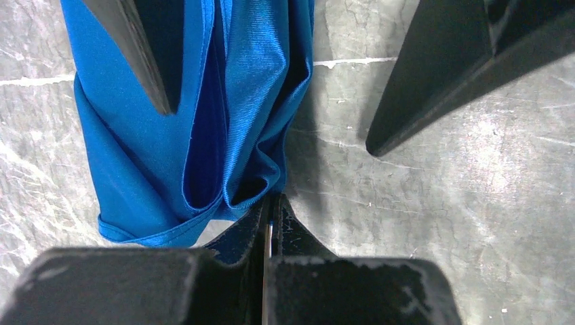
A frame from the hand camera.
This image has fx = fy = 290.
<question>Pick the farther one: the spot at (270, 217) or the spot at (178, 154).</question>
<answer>spot at (178, 154)</answer>
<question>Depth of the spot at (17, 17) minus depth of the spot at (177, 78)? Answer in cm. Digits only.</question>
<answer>7.9</answer>
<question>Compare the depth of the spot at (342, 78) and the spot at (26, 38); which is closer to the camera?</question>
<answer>spot at (342, 78)</answer>
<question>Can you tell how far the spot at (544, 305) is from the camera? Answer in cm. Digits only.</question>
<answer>14.1</answer>
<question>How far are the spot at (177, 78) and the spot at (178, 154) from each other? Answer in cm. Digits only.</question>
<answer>6.2</answer>
